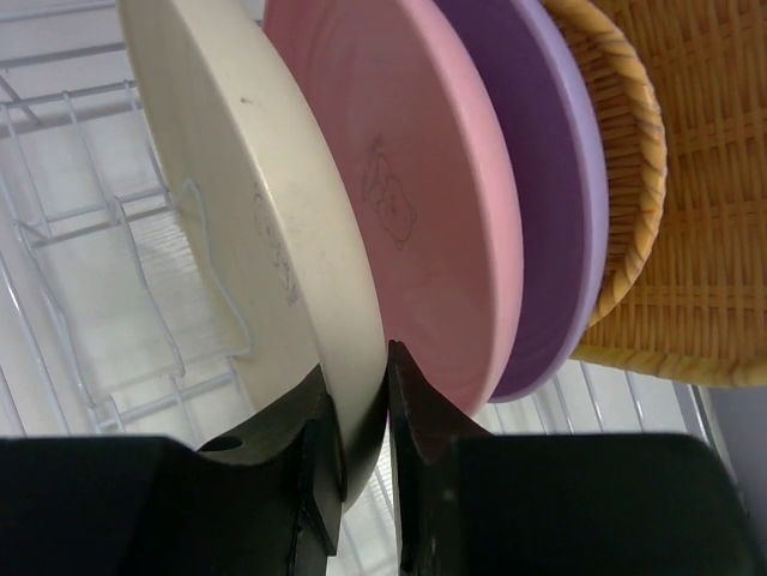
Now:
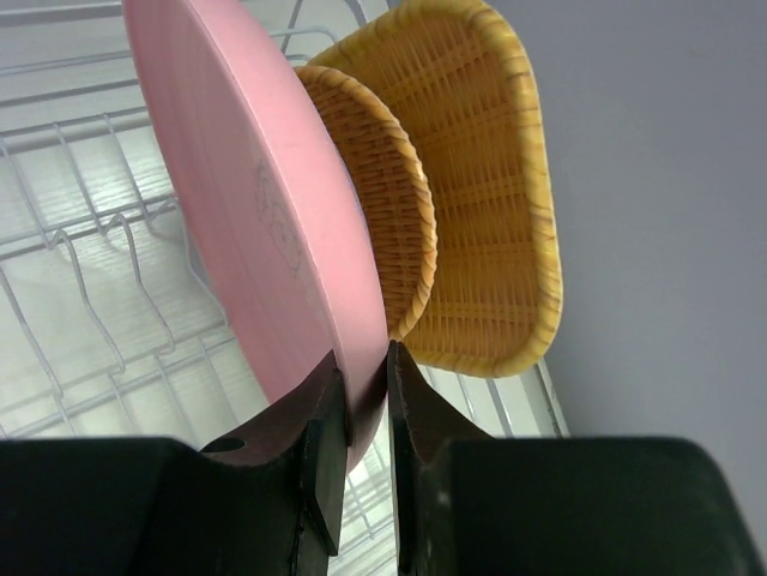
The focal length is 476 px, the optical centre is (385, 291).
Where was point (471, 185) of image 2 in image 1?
[713, 122]
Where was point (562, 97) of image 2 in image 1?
out of view
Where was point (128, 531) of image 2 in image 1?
on the gripper
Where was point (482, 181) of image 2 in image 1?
[737, 113]
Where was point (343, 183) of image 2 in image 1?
moved
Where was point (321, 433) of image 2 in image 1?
on the gripper
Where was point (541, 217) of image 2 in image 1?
out of view
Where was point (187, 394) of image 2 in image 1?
hidden
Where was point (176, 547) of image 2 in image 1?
on the gripper
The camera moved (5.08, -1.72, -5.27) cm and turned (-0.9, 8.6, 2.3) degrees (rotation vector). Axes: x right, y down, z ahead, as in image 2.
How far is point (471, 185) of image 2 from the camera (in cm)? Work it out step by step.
Same point in image 1: (713, 122)
Lens distortion: small
Corrected for the turn = (713, 122) rotated by (0.9, -8.6, -2.3) degrees = (612, 117)
Disparity in x = 612 - 471 = 141 px
Pixels from centre = 612 - 385 = 227 px
Depth = (focal length × move right - pixels from centre × move ahead) / disparity = (476 × 5.08 - 227 × (-5.27)) / 141 = (2418.08 - (-1196.29)) / 141 = 3614.37 / 141 = 25.6 cm
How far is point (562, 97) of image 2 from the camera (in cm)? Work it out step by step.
Same point in image 1: out of view, so can't triangulate
Depth ≈ 38.7 cm
